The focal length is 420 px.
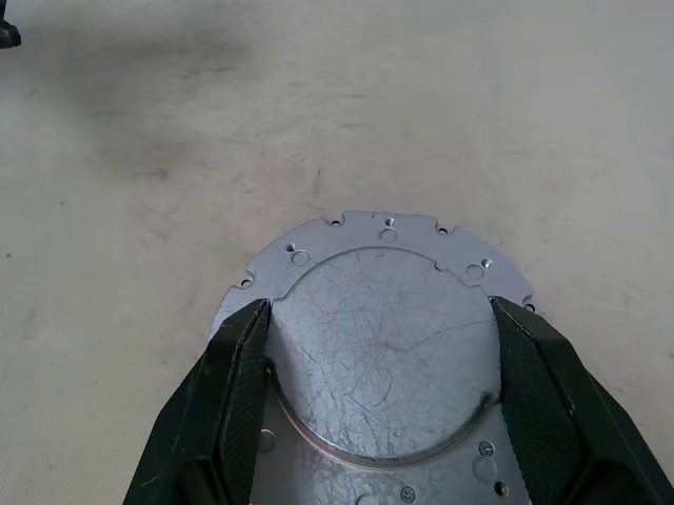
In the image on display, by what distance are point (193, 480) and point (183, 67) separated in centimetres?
23.6

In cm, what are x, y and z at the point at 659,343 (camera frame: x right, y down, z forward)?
(10.3, 2.8, 12.9)

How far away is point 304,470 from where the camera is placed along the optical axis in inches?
3.34

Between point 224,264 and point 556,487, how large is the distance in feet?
0.41

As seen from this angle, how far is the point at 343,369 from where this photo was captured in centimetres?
9.4

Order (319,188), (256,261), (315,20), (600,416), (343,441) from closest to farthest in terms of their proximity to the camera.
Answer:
(600,416) → (343,441) → (256,261) → (319,188) → (315,20)

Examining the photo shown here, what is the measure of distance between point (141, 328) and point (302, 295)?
0.07 metres

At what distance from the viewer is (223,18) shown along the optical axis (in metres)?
0.27

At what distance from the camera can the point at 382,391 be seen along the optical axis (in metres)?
0.09

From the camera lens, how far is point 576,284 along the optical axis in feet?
0.47

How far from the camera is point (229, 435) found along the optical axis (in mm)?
68

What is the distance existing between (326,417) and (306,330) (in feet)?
0.07

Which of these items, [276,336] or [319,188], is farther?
[319,188]

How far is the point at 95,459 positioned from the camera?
120 mm

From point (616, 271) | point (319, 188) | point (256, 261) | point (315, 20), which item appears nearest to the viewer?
point (256, 261)

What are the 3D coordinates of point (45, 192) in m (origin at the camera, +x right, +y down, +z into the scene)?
(-0.133, -0.029, 0.191)

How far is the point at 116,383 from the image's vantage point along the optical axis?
0.13m

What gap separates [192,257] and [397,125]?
112mm

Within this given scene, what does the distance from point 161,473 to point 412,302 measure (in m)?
0.07

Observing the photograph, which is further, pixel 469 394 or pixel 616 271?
pixel 616 271

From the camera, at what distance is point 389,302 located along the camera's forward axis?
102 millimetres

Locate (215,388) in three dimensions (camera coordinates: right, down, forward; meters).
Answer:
(-0.020, 0.023, 0.071)
